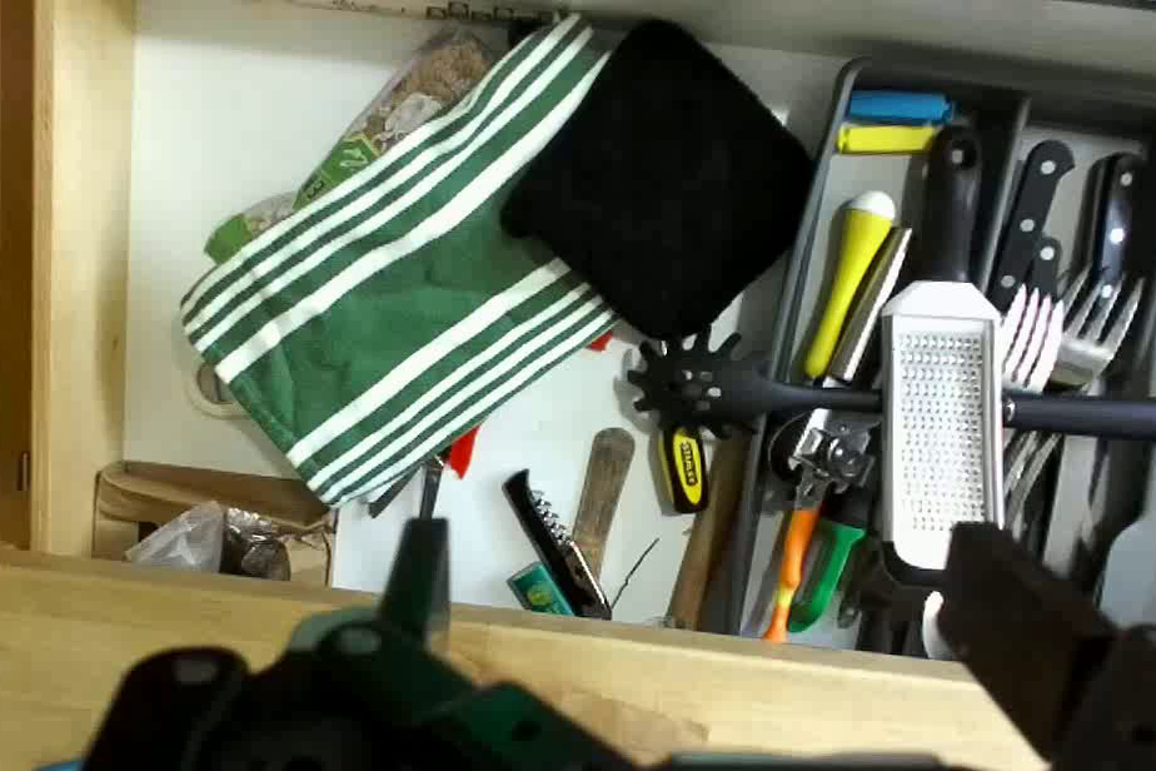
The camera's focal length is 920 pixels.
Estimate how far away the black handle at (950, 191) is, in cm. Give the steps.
Actual size ≈ 8.8 cm
Edges: (938, 280), (959, 126)
Apparent size = √((959 − 938)² + (280 − 126)²) = 155 px
Distance from the camera = focal length × actual size / apparent size = 920 × 8.8 / 155 = 52.2 cm
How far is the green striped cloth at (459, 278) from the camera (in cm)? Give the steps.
Actual size ≈ 15.9 cm
Edges: (374, 163), (534, 379)
Apparent size = √((534 − 374)² + (379 − 163)²) = 269 px
Distance from the camera = focal length × actual size / apparent size = 920 × 15.9 / 269 = 54.4 cm
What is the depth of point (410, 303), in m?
0.540
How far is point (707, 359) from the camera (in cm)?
54.6
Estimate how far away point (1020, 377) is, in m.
0.548
